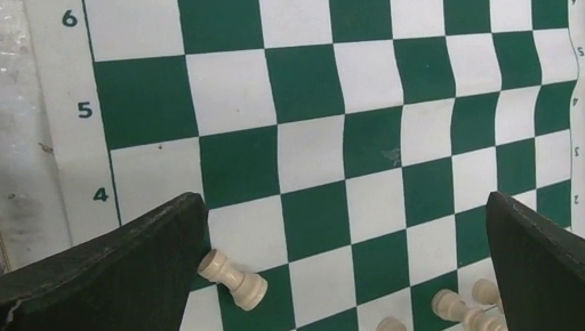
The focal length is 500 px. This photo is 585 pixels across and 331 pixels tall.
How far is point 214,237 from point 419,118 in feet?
0.427

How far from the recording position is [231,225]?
247 millimetres

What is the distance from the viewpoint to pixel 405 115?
27.3 centimetres

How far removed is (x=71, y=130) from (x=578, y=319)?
0.644 feet

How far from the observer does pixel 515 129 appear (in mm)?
310

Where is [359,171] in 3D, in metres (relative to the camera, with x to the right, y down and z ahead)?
(0.037, 0.003, 0.269)

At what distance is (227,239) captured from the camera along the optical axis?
0.247m

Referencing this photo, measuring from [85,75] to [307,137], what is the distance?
0.336 ft

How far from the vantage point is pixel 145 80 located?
0.730 ft

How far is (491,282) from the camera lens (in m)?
0.319

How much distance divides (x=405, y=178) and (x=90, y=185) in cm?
16.0

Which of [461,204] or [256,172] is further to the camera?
[461,204]

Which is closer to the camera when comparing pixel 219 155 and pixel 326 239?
pixel 219 155

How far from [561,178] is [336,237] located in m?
0.183

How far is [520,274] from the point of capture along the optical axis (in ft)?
0.363

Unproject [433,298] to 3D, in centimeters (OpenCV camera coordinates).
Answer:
(8.8, 8.3, 30.2)

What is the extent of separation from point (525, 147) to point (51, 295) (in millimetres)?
303

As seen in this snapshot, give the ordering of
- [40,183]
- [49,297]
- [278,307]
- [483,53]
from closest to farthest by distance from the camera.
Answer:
[49,297], [40,183], [278,307], [483,53]

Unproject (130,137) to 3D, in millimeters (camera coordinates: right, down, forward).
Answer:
(-68, -12, 223)

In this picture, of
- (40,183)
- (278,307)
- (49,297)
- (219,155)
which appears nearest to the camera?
(49,297)

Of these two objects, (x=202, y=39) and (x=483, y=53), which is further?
(x=483, y=53)

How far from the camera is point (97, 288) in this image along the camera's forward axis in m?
0.096

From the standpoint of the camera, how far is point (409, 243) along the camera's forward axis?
0.289 m
